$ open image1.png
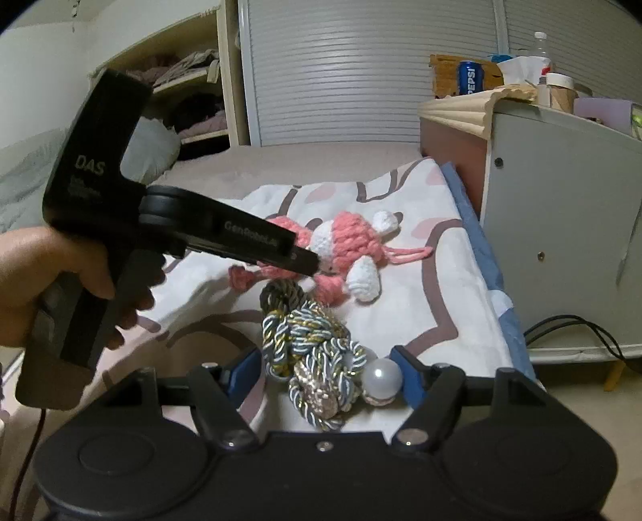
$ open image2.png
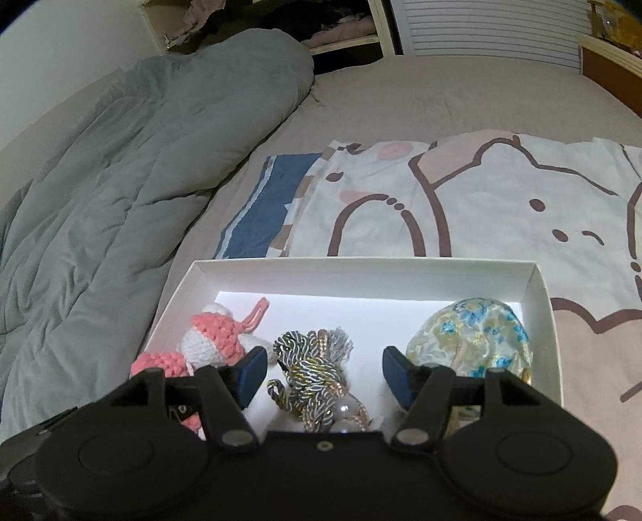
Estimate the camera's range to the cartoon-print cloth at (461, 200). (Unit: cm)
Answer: roughly 29.4cm
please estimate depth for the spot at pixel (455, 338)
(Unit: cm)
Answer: roughly 18.5cm
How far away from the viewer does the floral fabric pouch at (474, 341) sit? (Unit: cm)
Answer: roughly 17.9cm
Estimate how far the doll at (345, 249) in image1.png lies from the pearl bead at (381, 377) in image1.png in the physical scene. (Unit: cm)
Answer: roughly 12.1cm
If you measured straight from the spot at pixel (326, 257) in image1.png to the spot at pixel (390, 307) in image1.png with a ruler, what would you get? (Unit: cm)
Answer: roughly 6.3cm
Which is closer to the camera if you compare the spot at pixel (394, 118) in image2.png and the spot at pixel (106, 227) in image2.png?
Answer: the spot at pixel (106, 227) in image2.png
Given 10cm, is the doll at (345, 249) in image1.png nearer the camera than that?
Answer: no
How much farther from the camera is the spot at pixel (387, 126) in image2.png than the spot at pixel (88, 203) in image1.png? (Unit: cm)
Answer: 36.9cm
